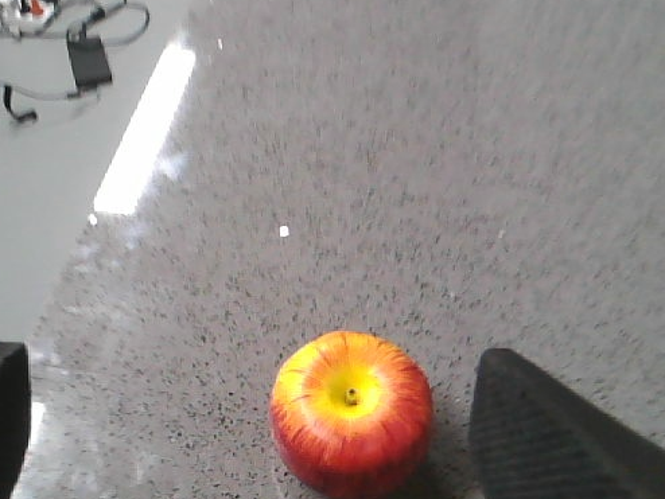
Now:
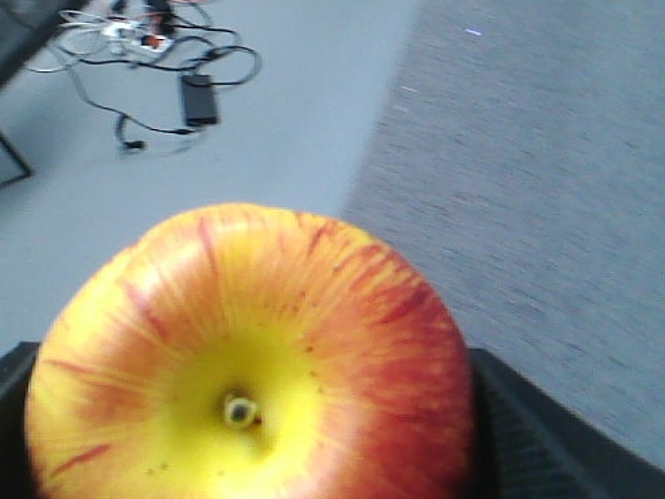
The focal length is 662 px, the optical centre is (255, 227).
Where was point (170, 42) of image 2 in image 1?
[54, 8]
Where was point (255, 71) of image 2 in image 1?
[144, 27]
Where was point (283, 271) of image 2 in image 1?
moved
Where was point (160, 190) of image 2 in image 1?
[58, 159]
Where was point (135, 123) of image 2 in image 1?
[25, 95]
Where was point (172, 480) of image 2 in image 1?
moved
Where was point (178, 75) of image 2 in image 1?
[66, 41]
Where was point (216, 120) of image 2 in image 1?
[108, 80]
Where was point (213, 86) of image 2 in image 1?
[103, 48]
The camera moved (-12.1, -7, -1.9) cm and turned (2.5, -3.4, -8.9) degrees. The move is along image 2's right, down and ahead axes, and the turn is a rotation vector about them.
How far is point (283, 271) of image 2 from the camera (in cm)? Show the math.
In image 1: it moved, so can't triangulate
Depth: about 10.3 cm
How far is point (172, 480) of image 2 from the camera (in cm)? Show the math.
In image 1: it moved, so can't triangulate
Depth: about 8.9 cm
